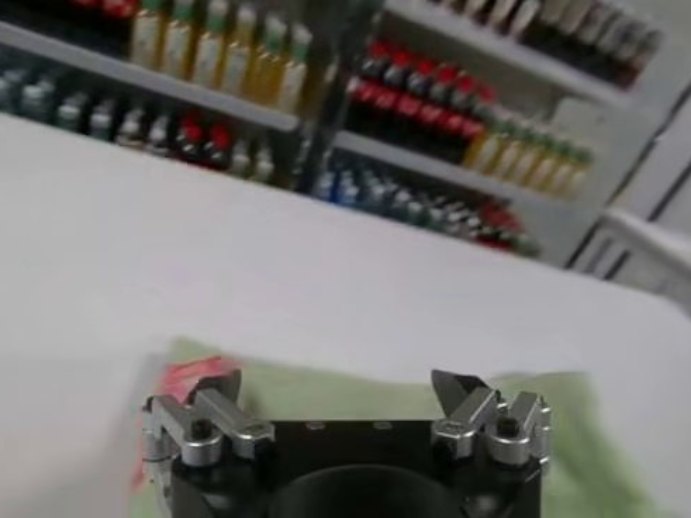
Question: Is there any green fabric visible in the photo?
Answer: Yes, green fabric is visible in the photo.

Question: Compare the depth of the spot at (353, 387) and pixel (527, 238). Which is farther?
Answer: pixel (527, 238)

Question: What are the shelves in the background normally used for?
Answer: They are normally used for storing or displaying items.

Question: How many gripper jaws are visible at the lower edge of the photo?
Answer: Two jaws.

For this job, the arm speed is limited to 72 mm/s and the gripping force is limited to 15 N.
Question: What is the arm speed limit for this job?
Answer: The arm speed limit is 72 mm/s.

